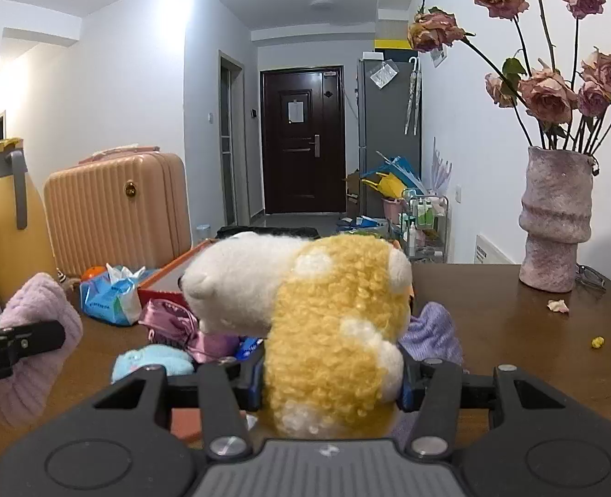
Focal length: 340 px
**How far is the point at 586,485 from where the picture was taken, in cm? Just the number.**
3.1

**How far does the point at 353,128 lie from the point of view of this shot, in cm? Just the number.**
441.5

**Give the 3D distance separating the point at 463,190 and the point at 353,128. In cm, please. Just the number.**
306.3

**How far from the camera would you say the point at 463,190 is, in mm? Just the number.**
1653

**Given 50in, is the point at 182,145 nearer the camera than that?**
No

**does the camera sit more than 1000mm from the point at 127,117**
Yes

